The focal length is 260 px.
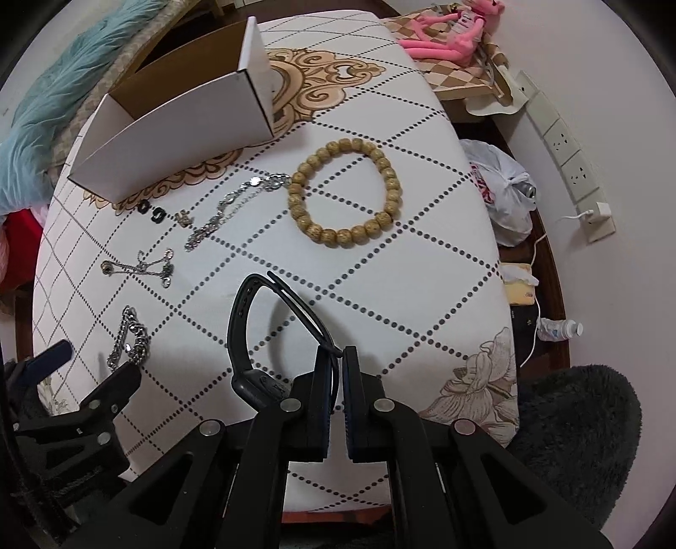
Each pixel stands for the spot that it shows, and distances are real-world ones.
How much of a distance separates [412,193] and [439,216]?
0.075ft

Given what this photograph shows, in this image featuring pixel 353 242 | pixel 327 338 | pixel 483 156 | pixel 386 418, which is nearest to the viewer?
pixel 386 418

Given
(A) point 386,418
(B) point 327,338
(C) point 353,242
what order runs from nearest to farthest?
1. (A) point 386,418
2. (B) point 327,338
3. (C) point 353,242

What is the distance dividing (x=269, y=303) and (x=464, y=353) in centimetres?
12.0

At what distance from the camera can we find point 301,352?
0.146 metres

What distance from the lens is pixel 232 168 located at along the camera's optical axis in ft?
0.564

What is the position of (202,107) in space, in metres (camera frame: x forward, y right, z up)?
(0.122, -0.087, 0.117)

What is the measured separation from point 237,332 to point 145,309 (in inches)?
3.94

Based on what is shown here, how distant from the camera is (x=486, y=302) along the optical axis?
0.140 meters

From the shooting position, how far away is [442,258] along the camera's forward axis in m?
0.148

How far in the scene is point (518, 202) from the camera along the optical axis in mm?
445

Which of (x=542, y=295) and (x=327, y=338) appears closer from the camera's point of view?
(x=327, y=338)

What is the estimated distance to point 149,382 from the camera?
149mm

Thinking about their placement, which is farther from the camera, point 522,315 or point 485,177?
point 522,315

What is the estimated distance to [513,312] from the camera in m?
0.518

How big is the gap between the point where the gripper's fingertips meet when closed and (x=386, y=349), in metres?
0.030

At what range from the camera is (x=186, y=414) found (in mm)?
144

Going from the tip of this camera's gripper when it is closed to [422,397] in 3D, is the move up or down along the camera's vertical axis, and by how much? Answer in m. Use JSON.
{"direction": "down", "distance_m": 0.027}

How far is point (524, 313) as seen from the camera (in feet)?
1.689

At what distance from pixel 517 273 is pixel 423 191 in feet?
1.509

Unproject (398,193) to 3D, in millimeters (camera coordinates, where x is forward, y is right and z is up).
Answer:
(153, 39, 58)

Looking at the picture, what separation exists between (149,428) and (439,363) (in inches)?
8.55

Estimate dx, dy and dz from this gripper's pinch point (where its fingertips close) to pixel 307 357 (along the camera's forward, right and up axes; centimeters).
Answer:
(1.6, -1.7, -0.4)

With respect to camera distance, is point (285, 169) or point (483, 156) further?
point (483, 156)

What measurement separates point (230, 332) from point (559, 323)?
0.641 m

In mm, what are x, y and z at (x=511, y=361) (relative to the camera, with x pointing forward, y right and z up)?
(135, 112, -48)

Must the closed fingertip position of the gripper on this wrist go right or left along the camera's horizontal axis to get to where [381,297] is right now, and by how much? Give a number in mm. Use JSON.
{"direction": "right", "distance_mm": 25}
